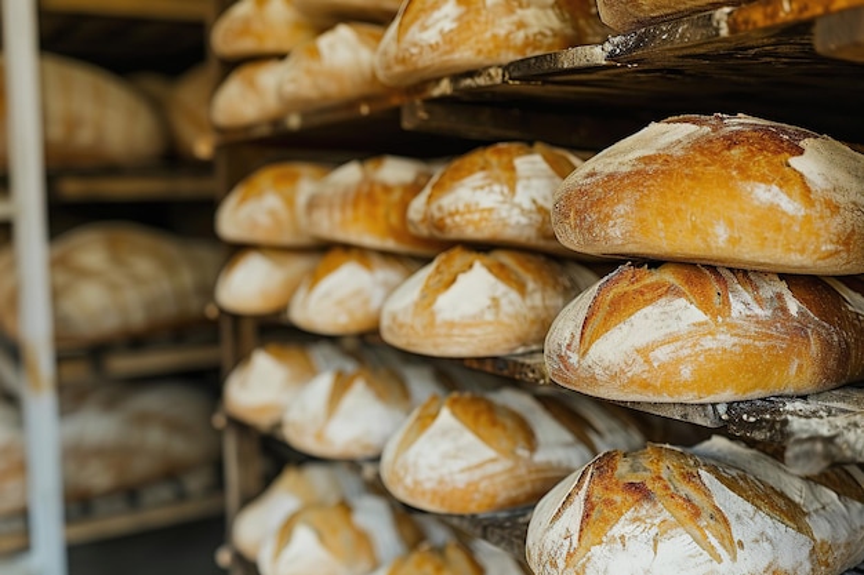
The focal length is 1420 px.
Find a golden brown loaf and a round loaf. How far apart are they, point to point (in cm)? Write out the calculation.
Golden brown loaf: at (496, 448), depth ≈ 141.1 cm
Round loaf: at (479, 302), depth ≈ 138.3 cm
Gap in the image plane ≈ 14.7 cm
Depth gap = 141.1 - 138.3 = 2.8 cm
Total distance = √(gap in the image plane² + depth gap²) = √(14.7² + 2.8²) = 15.0 cm
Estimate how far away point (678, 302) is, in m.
1.135
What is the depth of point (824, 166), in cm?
111.1
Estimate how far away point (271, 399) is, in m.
1.844
